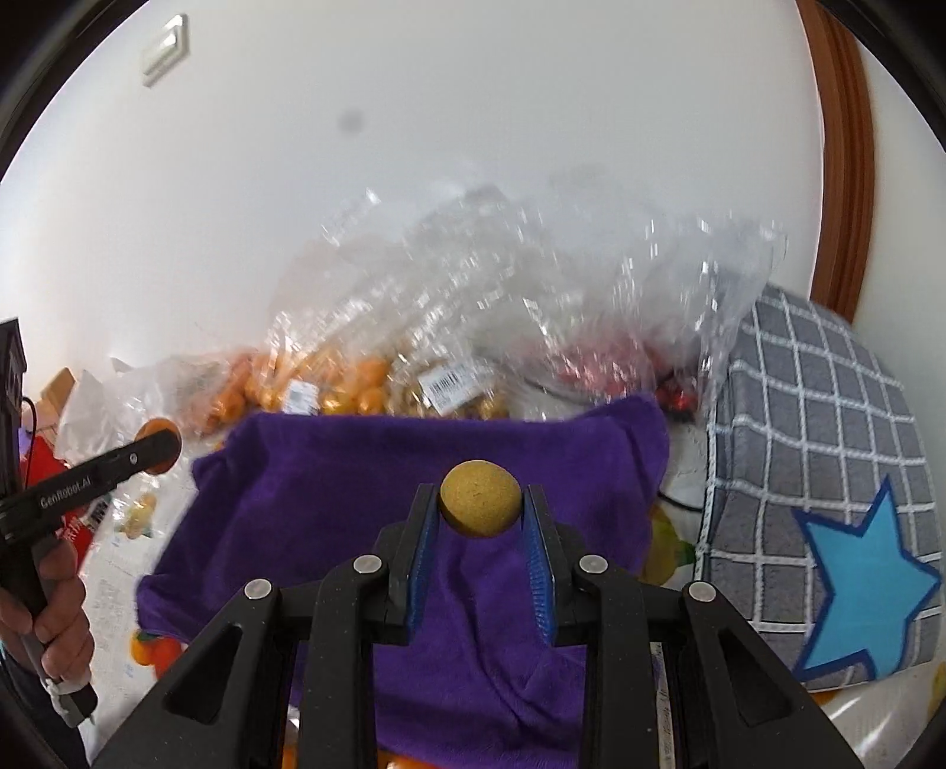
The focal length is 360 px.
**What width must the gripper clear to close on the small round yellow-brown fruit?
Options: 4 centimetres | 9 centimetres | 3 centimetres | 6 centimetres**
3 centimetres

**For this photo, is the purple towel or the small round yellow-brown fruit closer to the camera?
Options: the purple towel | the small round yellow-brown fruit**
the small round yellow-brown fruit

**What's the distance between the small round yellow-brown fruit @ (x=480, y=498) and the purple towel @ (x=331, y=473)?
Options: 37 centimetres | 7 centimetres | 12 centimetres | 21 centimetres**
21 centimetres

